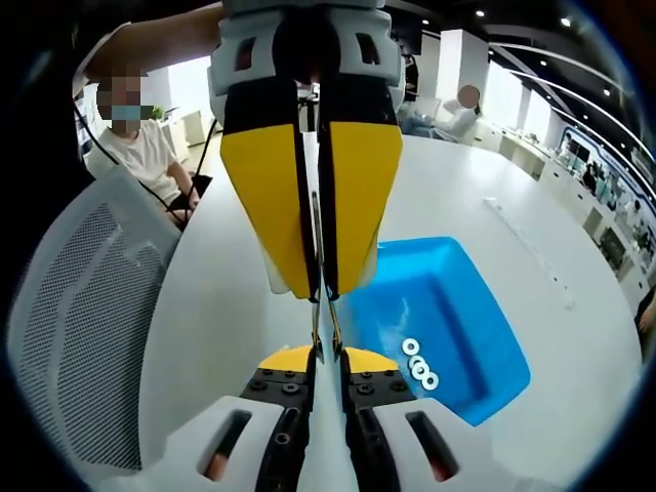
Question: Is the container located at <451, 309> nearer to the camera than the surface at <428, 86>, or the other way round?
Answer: The container located at <451, 309> is closer.

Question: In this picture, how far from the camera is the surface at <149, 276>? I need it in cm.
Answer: Its depth is about 21.0 centimeters.

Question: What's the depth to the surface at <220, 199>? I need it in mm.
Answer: It's 342 millimeters away.

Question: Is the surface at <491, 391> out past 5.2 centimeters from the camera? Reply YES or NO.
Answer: YES

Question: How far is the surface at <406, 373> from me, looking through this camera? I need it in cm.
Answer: Maybe 15.2 centimeters.

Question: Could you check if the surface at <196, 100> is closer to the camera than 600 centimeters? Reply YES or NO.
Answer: YES

